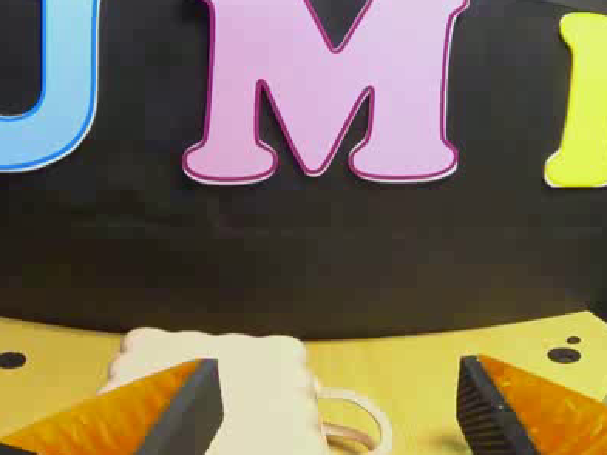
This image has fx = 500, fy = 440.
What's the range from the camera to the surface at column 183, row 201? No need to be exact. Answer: Maybe 65 centimetres.
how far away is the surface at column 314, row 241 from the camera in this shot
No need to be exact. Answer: It's 70 centimetres away.
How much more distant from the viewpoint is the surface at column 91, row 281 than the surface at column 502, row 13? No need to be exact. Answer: By about 12 centimetres.
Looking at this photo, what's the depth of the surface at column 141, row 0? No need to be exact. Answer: It's 54 centimetres away.
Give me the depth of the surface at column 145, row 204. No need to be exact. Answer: 65 centimetres, roughly.
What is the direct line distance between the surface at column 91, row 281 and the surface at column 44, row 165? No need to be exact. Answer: Around 22 centimetres, point to point.
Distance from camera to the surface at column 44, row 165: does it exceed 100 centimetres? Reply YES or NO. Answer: NO
